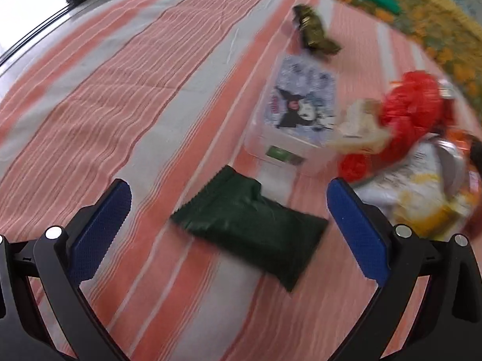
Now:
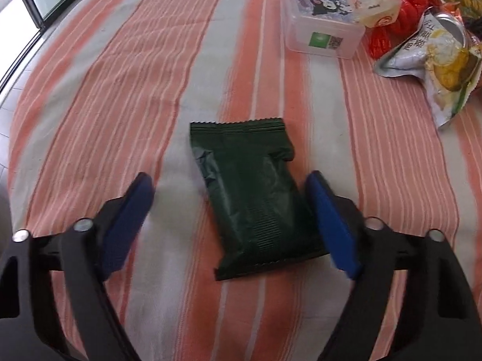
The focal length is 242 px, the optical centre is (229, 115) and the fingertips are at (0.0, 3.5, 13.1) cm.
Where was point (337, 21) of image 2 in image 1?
[304, 140]
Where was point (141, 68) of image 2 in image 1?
[94, 127]
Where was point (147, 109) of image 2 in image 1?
[86, 174]
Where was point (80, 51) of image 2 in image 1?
[57, 81]
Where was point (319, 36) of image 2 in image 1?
[278, 150]
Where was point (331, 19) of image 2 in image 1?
[297, 137]
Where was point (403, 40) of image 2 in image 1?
[384, 165]
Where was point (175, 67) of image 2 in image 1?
[122, 137]
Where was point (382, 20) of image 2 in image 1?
[358, 150]
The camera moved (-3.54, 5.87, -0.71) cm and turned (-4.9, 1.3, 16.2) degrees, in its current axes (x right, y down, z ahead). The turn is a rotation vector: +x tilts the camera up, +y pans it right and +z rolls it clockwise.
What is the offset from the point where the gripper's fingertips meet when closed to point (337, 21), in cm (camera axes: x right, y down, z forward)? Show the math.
Match in image 1: (304, 140)
Lens distortion: too large to triangulate
Depth ≈ 15.4 cm
Right of the camera ≈ 7.9 cm
Down from the camera ≈ -6.9 cm
From the fingertips = (right, down, depth) − fingertips = (7.9, -6.9, 15.4) − (0.0, 3.5, 13.1) = (7.9, -10.4, 2.3) cm
Between the fingers? no
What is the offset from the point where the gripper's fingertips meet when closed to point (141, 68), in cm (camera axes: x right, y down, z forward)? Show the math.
Match in image 1: (94, 127)
Lens distortion: too large to triangulate
Depth ≈ 16.9 cm
Right of the camera ≈ -6.5 cm
Down from the camera ≈ -3.5 cm
From the fingertips = (right, down, depth) − fingertips = (-6.5, -3.5, 16.9) − (0.0, 3.5, 13.1) = (-6.5, -7.0, 3.8) cm
Between the fingers? no
